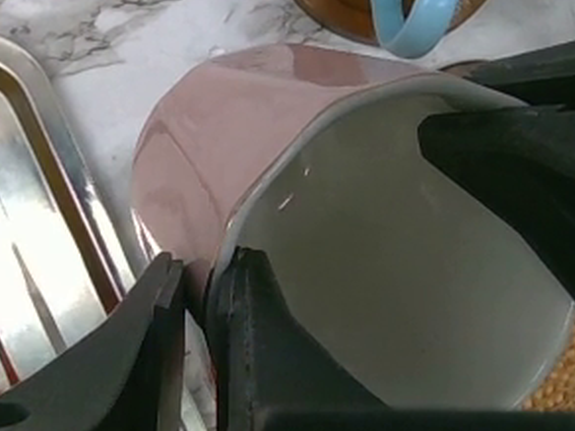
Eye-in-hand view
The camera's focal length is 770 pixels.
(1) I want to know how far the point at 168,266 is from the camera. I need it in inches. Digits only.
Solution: 5.1
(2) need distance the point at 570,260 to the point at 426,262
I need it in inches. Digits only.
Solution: 1.7
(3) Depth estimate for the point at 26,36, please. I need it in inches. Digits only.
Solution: 12.8
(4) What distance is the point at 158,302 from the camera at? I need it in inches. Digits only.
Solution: 4.3
